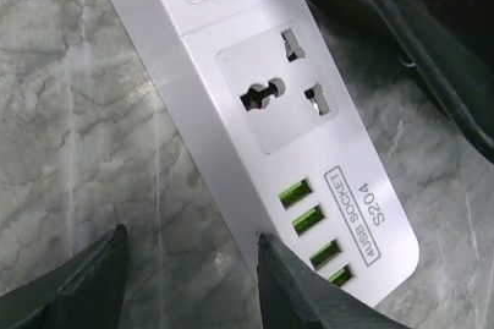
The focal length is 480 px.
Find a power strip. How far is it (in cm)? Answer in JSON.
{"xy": [220, 26], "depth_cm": 14.3}
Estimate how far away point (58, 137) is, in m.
0.149
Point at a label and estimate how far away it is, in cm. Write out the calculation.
Position in the image: (335, 179)
Opposite edges: (331, 170), (375, 261)
Apparent span = √((375 - 331)² + (261 - 170)²) = 101 px
Physical span ≈ 3.4 cm
Depth = focal length × physical span / apparent span = 480 × 3.4 / 101 = 16.2 cm
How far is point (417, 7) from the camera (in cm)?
9.9
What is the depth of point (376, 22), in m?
0.183
